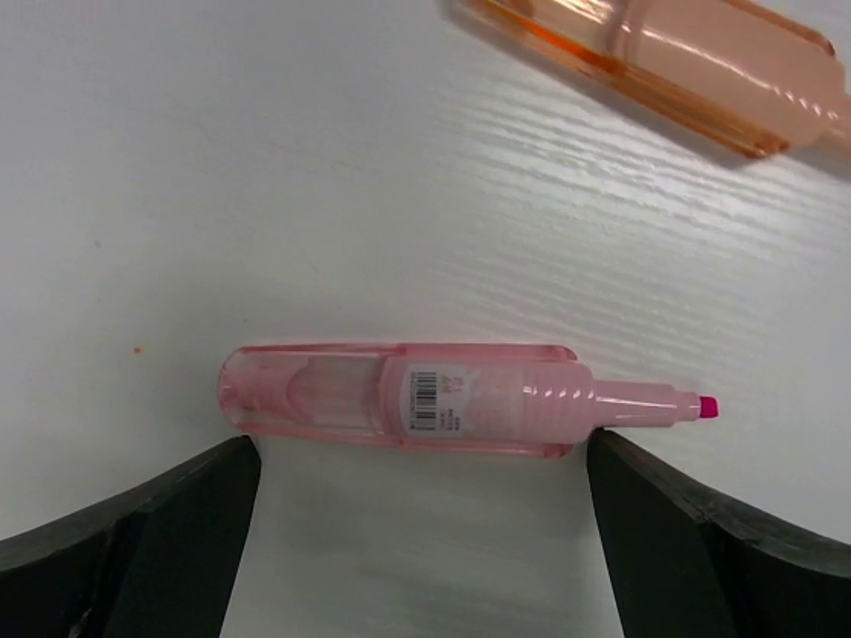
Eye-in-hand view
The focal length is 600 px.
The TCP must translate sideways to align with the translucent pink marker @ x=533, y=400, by 1in right.
